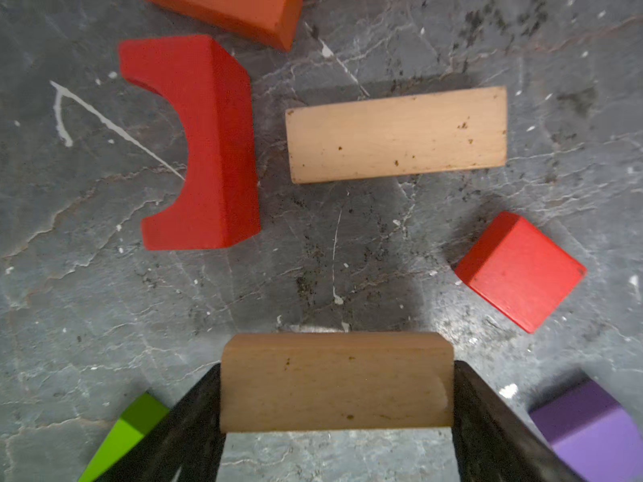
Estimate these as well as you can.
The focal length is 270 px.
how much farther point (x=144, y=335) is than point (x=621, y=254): 39 millimetres.
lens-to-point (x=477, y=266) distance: 95 millimetres.
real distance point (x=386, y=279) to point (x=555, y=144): 81 millimetres.
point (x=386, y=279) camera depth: 114 millimetres.
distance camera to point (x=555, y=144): 95 millimetres.
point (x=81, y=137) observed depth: 123 millimetres.
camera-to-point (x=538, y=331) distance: 109 millimetres.
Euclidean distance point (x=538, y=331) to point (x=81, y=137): 211 millimetres.
